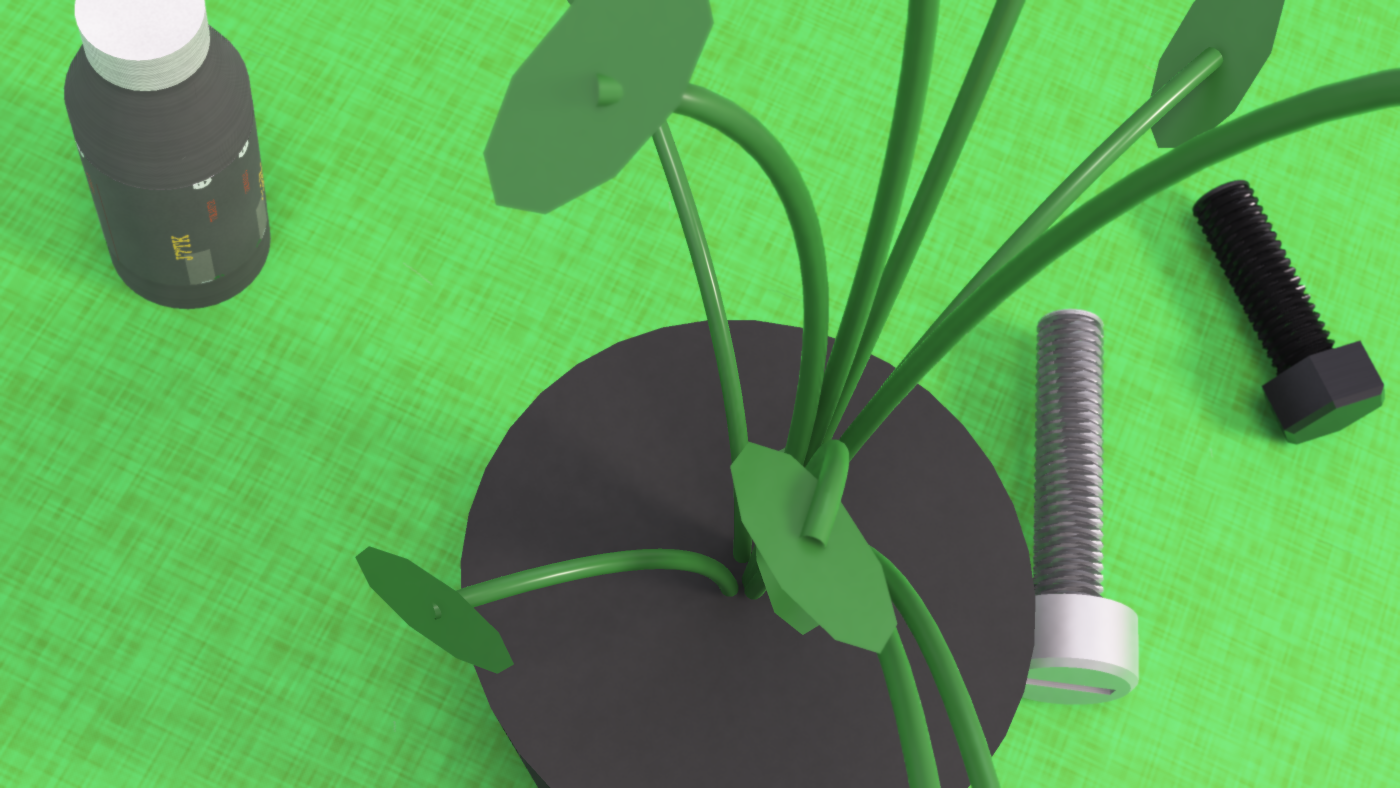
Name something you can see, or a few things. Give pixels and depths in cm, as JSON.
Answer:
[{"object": "bolt", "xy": [1070, 525], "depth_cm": 52.3}]

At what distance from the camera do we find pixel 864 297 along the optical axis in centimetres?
29.2

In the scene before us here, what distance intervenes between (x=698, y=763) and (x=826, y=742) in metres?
0.028

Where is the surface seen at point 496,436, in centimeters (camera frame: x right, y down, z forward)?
(-5.8, 1.2, 53.9)

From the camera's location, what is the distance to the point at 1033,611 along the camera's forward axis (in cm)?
41.6

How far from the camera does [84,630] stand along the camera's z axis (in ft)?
1.639

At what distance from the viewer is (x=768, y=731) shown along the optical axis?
1.301ft

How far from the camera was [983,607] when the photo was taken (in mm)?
415

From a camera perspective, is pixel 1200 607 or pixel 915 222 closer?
pixel 915 222

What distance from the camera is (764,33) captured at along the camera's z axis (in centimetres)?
61.0

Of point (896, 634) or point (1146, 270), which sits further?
point (1146, 270)

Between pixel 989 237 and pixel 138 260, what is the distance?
0.840ft

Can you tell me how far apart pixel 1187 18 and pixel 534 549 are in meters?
0.173

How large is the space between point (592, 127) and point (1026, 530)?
352mm

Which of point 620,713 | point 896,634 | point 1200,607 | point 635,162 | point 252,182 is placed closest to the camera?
point 896,634

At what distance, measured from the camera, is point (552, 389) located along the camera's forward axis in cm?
42.2

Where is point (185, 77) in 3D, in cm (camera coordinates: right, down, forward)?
(-12.5, -7.7, 45.7)

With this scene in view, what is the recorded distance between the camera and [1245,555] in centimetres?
55.7
